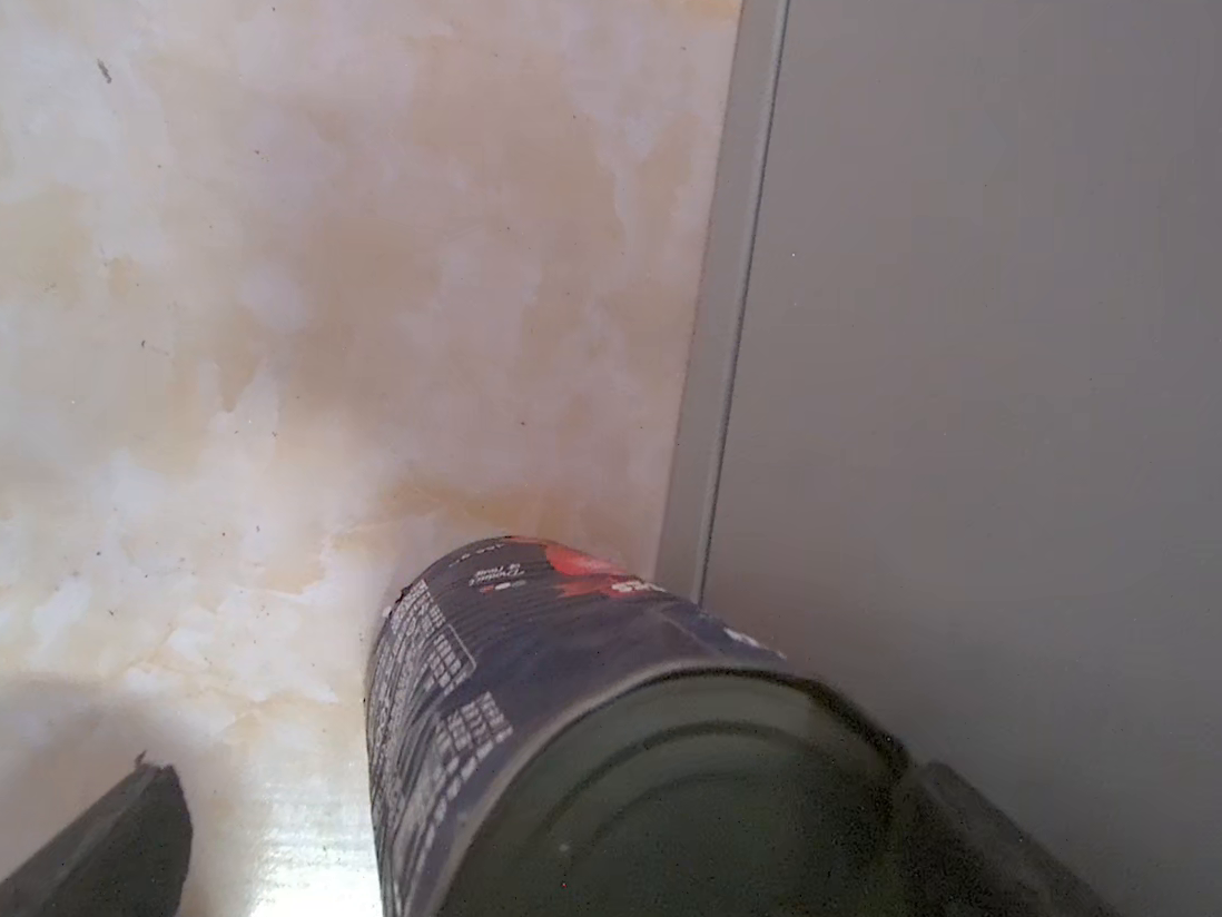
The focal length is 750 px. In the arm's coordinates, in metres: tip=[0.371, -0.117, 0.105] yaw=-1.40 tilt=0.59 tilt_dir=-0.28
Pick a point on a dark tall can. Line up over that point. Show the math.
Dark tall can: at (634, 795)
Going straight down, the gripper lands at: (524, 820)
Gap right in the picture ≈ 0.011 m
Gap up in the picture ≈ 0.005 m
Picture right, in the arm's axes = (cos(yaw), sin(yaw)) = (cos(-1.40), sin(-1.40)) = (0.170, -0.985)
Picture up, in the arm's axes = (-sin(yaw), cos(yaw)) = (0.985, 0.170)
Move = gap right · picture right + gap up · picture up = 0.011 · (0.170, -0.985) + 0.005 · (0.985, 0.170) = (0.007, -0.010) m
New position = tip + move = (0.371, -0.117) + (0.007, -0.010) = (0.378, -0.127) m
Distance to move = √(0.007² + (-0.010)²) = 0.012 m
Lined up to begin with (within 0.02 m)? 0.012 < 0.02, so yes
